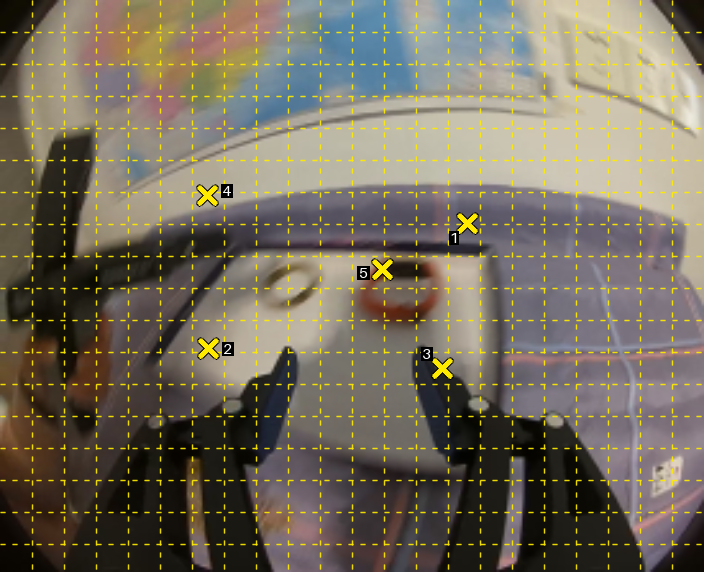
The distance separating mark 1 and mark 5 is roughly 5.2 inches.
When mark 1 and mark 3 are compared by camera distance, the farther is mark 1.
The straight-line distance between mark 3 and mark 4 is 18.0 inches.
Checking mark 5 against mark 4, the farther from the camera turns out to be mark 4.
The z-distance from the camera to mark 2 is 9.5 inches.
